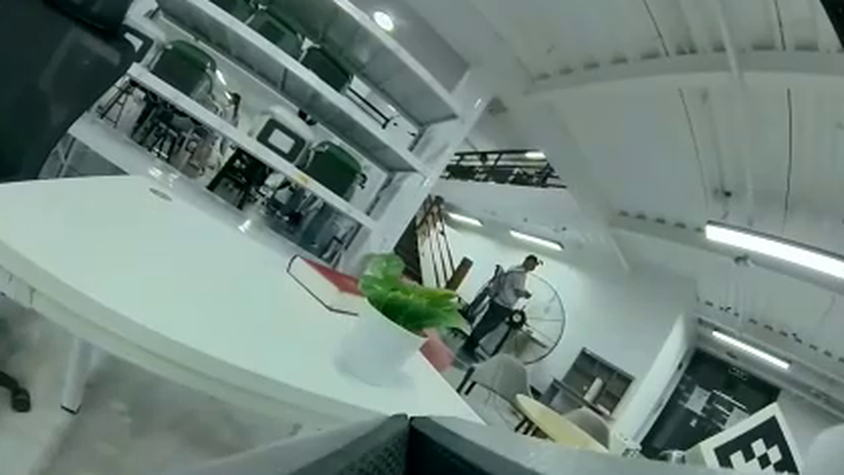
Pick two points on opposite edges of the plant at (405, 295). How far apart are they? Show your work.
Actual span ≈ 15.9 cm
Edge pixels: (363, 269), (455, 327)
Span in the image = √((455 − 363)² + (327 − 269)²) = 109 px
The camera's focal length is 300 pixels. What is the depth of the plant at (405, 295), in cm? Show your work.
Distance from the camera = focal length × actual span / span in the image = 300 × 15.9 / 109 = 43.8 cm
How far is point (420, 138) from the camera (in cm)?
210.8
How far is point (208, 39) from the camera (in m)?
1.357
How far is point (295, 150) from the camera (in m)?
1.453
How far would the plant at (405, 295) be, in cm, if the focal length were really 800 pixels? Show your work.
Distance from the camera = focal length × actual span / span in the image = 800 × 15.9 / 109 = 116.7 cm
